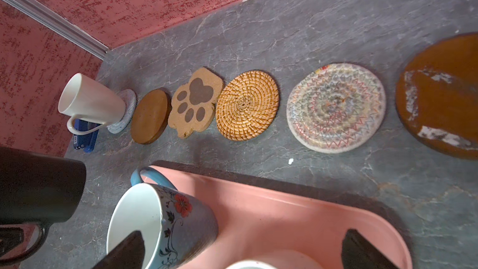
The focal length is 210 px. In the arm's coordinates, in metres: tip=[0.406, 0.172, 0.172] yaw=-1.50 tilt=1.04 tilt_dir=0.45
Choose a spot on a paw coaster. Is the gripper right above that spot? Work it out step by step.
Paw coaster: at (195, 103)
Going straight down, the gripper lands at: (318, 239)
Gap right in the picture ≈ -0.174 m
Gap up in the picture ≈ 0.201 m
Picture right, in the arm's axes = (cos(yaw), sin(yaw)) = (cos(-1.50), sin(-1.50)) = (0.071, -0.997)
Picture up, in the arm's axes = (-sin(yaw), cos(yaw)) = (0.997, 0.071)
Move = gap right × picture right + gap up × picture up = -0.174 × (0.071, -0.997) + 0.201 × (0.997, 0.071) = (0.188, 0.188) m
Goal = tip + move = (0.406, 0.172) + (0.188, 0.188) = (0.594, 0.360) m
Length of the move = √(0.188² + 0.188²) = 0.266 m
Lined up (within 0.02 m)? 0.266 ≥ 0.02, so no
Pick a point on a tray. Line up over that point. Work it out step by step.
Tray: at (284, 218)
Going straight down, the gripper lands at: (318, 239)
Gap right in the picture ≈ -0.034 m
Gap up in the picture ≈ 0.020 m
Picture right, in the arm's axes = (cos(yaw), sin(yaw)) = (cos(-1.50), sin(-1.50)) = (0.071, -0.997)
Picture up, in the arm's axes = (-sin(yaw), cos(yaw)) = (0.997, 0.071)
Move = gap right × picture right + gap up × picture up = -0.034 × (0.071, -0.997) + 0.020 × (0.997, 0.071) = (0.018, 0.035) m
Goal = tip + move = (0.406, 0.172) + (0.018, 0.035) = (0.424, 0.207) m
Length of the move = √(0.018² + 0.035²) = 0.039 m
Lined up already (within 0.02 m)? 0.039 ≥ 0.02, so no
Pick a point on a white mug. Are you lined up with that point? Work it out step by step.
White mug: at (91, 100)
Going straight down, the gripper lands at: (318, 239)
Gap right in the picture ≈ -0.376 m
Gap up in the picture ≈ 0.229 m
Picture right, in the arm's axes = (cos(yaw), sin(yaw)) = (cos(-1.50), sin(-1.50)) = (0.071, -0.997)
Picture up, in the arm's axes = (-sin(yaw), cos(yaw)) = (0.997, 0.071)
Move = gap right × picture right + gap up × picture up = -0.376 × (0.071, -0.997) + 0.229 × (0.997, 0.071) = (0.202, 0.391) m
Goal = tip + move = (0.406, 0.172) + (0.202, 0.391) = (0.608, 0.563) m
Length of the move = √(0.202² + 0.391²) = 0.440 m
Lined up (within 0.02 m)? 0.440 ≥ 0.02, so no
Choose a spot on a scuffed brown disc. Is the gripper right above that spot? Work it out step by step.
Scuffed brown disc: at (473, 94)
Going straight down, the gripper lands at: (318, 239)
Gap right in the picture ≈ 0.149 m
Gap up in the picture ≈ 0.104 m
Picture right, in the arm's axes = (cos(yaw), sin(yaw)) = (cos(-1.50), sin(-1.50)) = (0.071, -0.997)
Picture up, in the arm's axes = (-sin(yaw), cos(yaw)) = (0.997, 0.071)
Move = gap right × picture right + gap up × picture up = 0.149 × (0.071, -0.997) + 0.104 × (0.997, 0.071) = (0.114, -0.141) m
Goal = tip + move = (0.406, 0.172) + (0.114, -0.141) = (0.520, 0.031) m
Length of the move = √(0.114² + (-0.141)²) = 0.181 m
Lined up (within 0.02 m)? 0.181 ≥ 0.02, so no
